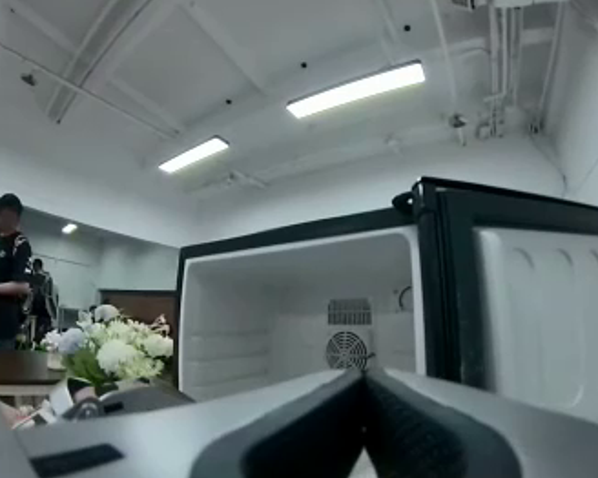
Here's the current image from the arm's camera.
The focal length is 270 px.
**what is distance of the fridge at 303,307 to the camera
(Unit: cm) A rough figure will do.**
54 centimetres

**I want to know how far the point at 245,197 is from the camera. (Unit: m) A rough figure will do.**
4.69 metres

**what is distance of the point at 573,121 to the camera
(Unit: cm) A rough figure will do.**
155 centimetres

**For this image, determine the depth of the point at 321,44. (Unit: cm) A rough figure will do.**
225 centimetres

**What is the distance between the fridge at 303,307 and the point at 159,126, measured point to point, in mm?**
3993 millimetres

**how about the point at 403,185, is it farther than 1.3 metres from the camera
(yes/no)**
Yes

